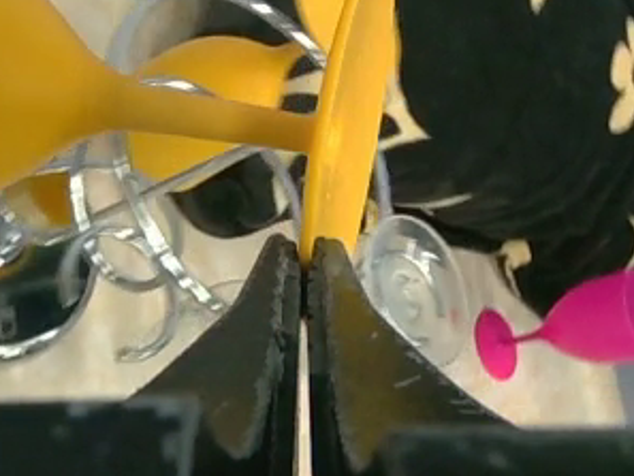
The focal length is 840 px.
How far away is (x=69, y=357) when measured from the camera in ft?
1.750

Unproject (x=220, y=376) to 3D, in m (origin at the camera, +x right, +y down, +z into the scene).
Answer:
(-0.010, 0.014, 0.088)

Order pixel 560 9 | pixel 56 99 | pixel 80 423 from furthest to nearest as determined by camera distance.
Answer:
pixel 560 9 > pixel 56 99 > pixel 80 423

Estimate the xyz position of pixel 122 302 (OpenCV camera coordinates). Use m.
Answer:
(-0.132, 0.043, 0.571)

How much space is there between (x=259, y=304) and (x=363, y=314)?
0.55 inches

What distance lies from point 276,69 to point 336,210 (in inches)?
12.24

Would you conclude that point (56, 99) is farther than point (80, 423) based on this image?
Yes

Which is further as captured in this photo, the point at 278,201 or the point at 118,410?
the point at 278,201

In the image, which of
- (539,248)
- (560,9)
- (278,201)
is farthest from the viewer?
(539,248)

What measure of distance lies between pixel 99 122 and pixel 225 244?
18.75 inches

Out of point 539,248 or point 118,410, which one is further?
point 539,248

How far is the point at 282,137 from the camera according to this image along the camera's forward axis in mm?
171

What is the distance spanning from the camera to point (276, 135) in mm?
171

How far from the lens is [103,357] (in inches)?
21.71

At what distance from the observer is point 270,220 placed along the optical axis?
25.30 inches

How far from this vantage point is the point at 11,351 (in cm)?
49.0

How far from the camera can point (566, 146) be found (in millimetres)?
751

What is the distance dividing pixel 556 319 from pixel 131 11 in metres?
0.488

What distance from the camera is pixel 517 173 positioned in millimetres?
732

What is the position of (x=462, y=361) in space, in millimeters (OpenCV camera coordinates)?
(142, 120, 838)

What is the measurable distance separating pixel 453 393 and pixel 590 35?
713 millimetres

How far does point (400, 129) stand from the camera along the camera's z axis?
0.623m

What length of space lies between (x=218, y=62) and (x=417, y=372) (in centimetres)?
40.1
